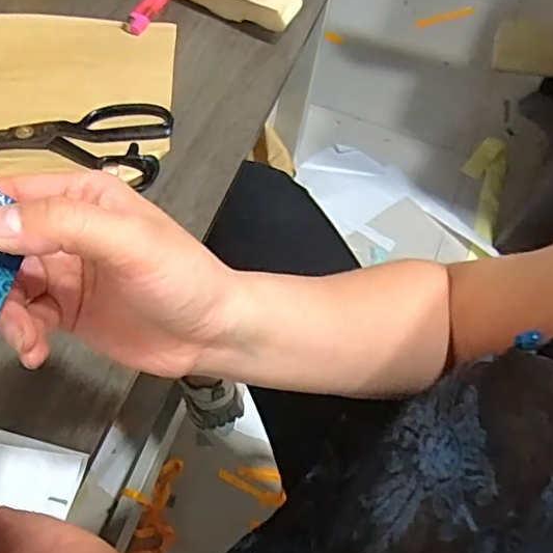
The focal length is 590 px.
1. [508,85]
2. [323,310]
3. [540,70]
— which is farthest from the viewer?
[508,85]

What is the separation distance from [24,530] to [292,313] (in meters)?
0.150

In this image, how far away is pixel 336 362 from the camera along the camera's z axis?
330 mm

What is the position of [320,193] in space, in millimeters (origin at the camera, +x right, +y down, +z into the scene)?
(97, -196, 1400)

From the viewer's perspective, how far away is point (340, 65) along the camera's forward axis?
1.606m

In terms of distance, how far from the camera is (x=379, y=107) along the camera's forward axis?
1549 mm

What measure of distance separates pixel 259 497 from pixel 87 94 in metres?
0.792

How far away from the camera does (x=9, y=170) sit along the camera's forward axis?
48.9cm

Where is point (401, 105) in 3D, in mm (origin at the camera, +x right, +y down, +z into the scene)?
(314, -444, 1562)

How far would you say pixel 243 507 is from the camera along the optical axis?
1.105 meters

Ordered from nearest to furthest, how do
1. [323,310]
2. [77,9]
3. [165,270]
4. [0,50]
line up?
[165,270] < [323,310] < [0,50] < [77,9]

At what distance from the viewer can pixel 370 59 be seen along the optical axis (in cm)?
167.3

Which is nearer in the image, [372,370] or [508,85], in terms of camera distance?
[372,370]

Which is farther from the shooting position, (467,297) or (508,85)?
(508,85)

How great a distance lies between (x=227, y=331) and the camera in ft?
0.861

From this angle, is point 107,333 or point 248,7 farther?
point 248,7

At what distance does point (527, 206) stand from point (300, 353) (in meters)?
1.139

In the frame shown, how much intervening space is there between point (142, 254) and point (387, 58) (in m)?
1.619

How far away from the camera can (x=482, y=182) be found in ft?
4.761

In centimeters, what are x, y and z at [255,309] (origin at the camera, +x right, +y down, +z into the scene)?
(-1.0, 1.5, 27.0)

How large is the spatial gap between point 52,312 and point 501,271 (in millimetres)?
246

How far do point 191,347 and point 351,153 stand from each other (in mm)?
1277

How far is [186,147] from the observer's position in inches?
20.96
